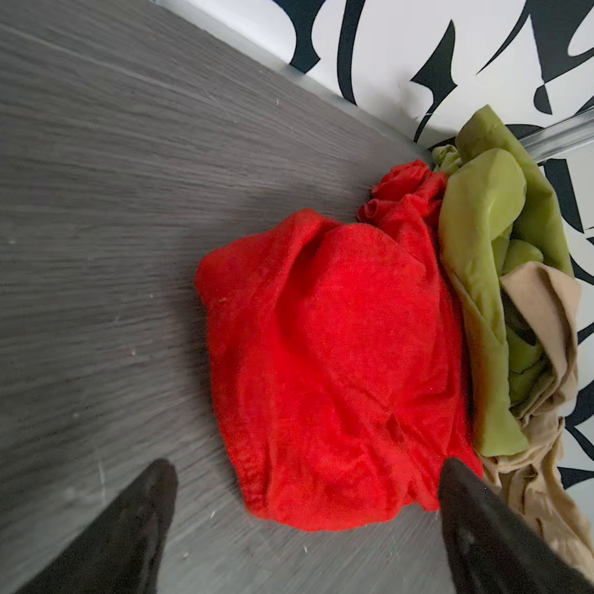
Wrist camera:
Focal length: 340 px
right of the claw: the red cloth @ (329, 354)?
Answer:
yes
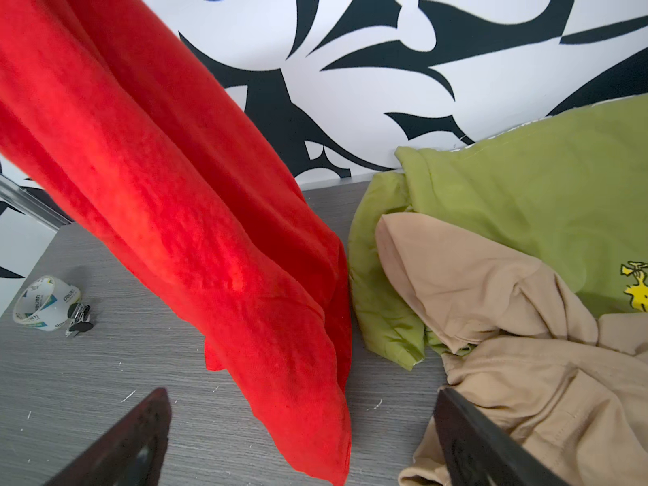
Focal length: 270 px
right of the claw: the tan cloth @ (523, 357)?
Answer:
yes
